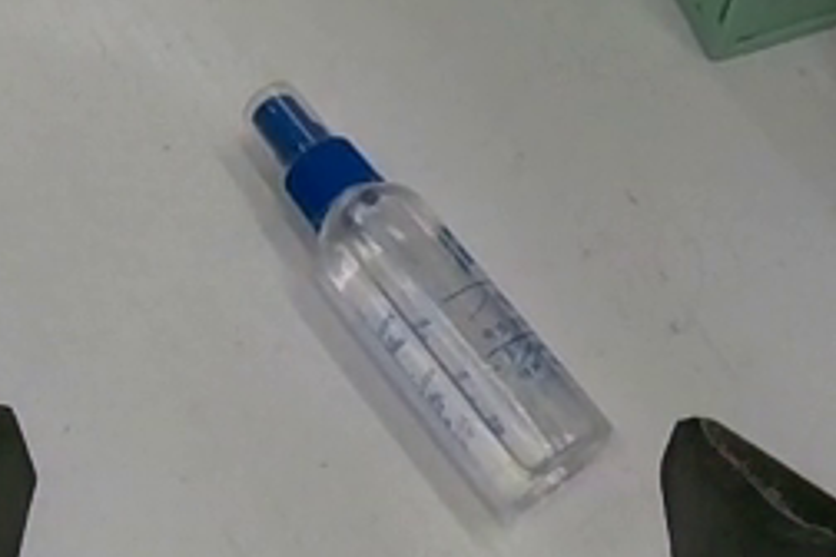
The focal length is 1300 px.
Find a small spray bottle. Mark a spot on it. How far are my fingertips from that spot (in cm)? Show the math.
Where the fingertips would meet: pixel (343, 449), depth ~ 14.9 cm
Small spray bottle: pixel (422, 309), depth ~ 33.6 cm
Ahead = object depth - fingertip depth = 33.6 - 14.9 = 18.7 cm
Right of the fingertips ~ 1.3 cm
Down from the fingertips ~ -1.5 cm
Straight-line distance = sqrt(ahead**2 + right**2 + down**2) = sqrt(18.7**2 + 1.3**2 + (-1.5)**2) = 18.8 cm
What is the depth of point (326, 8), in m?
0.392
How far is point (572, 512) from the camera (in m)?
0.329
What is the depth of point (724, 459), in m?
0.129
